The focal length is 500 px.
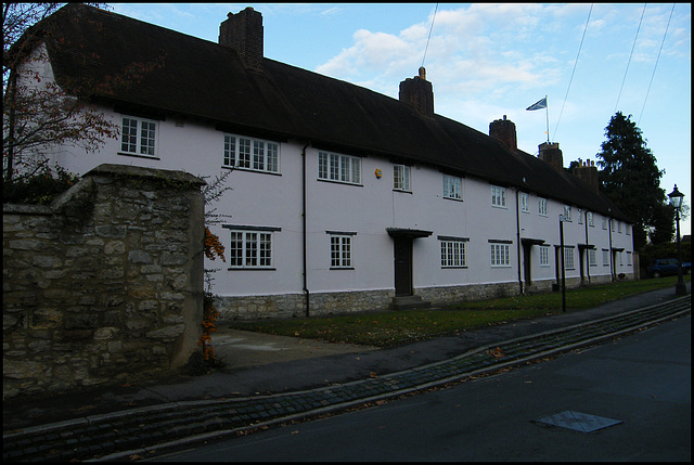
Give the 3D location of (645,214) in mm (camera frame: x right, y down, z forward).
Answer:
(35784, -2208, 60125)

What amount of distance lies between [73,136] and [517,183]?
2619 centimetres

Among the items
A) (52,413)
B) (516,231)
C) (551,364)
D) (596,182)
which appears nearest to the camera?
(52,413)

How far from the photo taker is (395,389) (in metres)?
7.99

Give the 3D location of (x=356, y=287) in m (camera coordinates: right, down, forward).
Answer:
(0.37, 2.24, 20.30)

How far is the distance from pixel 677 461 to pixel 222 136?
15018 millimetres

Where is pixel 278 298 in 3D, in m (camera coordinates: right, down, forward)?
(-2.40, 2.30, 17.48)

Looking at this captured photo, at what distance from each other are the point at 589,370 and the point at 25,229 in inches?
365

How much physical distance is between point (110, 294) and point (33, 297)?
994mm

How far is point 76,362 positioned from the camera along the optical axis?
23.4 feet

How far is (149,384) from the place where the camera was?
7.54m

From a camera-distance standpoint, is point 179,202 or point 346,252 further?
point 346,252

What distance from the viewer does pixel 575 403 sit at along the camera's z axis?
671cm

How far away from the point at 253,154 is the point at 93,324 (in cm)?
1093

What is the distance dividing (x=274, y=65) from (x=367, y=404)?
18.4 m

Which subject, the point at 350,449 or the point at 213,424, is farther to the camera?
the point at 213,424

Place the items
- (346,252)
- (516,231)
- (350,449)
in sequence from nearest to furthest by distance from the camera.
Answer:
(350,449) → (346,252) → (516,231)

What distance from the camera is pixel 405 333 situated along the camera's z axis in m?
12.4

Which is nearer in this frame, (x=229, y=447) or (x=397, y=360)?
(x=229, y=447)

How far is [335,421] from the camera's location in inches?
255

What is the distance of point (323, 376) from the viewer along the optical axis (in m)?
8.37

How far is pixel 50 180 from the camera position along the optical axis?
873 cm

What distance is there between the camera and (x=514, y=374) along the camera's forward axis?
29.5ft
